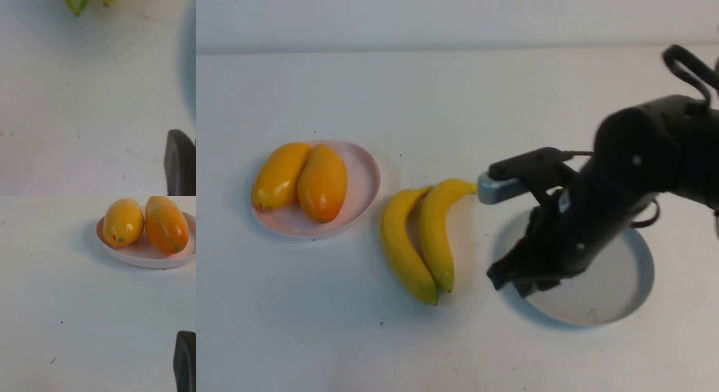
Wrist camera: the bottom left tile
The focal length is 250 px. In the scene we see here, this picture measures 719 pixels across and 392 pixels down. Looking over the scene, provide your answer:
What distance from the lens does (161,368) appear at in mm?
239

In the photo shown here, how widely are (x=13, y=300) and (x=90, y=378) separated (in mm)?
147

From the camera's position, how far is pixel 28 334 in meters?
0.275

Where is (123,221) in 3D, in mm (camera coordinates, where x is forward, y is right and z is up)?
(357, 36, 104)

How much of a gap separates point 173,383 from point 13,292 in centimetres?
22.3

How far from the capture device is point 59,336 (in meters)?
0.271

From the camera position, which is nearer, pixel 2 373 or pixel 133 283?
pixel 2 373

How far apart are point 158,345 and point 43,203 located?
0.420 metres

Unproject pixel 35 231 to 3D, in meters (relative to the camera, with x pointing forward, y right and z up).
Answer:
(0.450, -0.113, 0.113)

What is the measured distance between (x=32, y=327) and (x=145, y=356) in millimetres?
129

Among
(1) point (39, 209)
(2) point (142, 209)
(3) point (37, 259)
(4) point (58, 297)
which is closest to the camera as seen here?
(4) point (58, 297)

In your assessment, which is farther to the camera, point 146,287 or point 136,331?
point 146,287

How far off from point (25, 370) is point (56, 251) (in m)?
0.216

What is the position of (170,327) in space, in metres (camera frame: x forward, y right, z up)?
(0.276, 0.081, -0.037)

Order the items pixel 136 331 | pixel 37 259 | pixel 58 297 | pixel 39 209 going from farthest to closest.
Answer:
pixel 39 209 > pixel 37 259 > pixel 58 297 > pixel 136 331

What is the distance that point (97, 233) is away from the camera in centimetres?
40.1

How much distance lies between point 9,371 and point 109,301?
5.43 inches

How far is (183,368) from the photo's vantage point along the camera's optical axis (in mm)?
101

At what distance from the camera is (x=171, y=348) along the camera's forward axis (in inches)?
10.04

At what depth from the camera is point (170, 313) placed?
0.292m

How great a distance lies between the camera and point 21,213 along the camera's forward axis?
50.9 cm

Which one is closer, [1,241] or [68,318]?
[68,318]

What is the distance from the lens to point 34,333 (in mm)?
275
